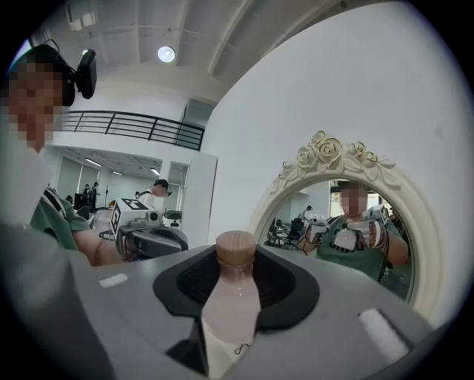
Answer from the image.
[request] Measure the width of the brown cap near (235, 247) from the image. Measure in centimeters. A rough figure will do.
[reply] 3 centimeters
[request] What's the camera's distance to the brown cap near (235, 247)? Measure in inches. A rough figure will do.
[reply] 4 inches
